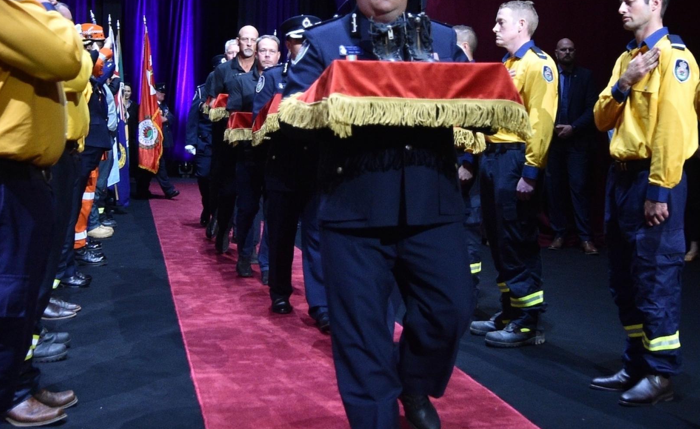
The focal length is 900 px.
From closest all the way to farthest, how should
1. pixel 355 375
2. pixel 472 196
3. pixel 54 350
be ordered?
1. pixel 355 375
2. pixel 54 350
3. pixel 472 196

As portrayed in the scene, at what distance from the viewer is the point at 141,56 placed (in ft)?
49.4

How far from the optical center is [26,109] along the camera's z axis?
2161mm

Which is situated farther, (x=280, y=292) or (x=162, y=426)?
(x=280, y=292)

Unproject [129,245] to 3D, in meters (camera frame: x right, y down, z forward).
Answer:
(-1.91, 0.27, 7.90)

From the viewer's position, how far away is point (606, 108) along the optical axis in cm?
374

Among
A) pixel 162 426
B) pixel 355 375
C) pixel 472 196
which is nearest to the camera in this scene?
pixel 355 375

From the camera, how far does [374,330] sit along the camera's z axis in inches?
105

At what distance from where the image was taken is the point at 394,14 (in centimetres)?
275

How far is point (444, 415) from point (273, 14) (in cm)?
1173

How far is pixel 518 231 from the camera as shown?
446 cm

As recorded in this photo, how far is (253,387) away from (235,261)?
354 centimetres

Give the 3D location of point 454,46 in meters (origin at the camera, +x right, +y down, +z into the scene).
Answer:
(0.34, -0.55, 2.90)

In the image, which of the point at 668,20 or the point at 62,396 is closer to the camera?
the point at 62,396

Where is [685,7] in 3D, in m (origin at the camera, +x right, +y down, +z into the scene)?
(3.21, -1.99, 8.51)

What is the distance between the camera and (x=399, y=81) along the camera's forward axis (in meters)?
2.53

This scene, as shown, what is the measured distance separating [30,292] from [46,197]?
0.24m

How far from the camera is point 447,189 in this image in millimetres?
2747

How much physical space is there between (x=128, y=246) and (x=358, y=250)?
5.47 m

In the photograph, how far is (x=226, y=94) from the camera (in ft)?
22.0

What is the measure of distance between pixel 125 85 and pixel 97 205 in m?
4.67

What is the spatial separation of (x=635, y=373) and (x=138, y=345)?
2.31m

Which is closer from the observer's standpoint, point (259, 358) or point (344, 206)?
point (344, 206)
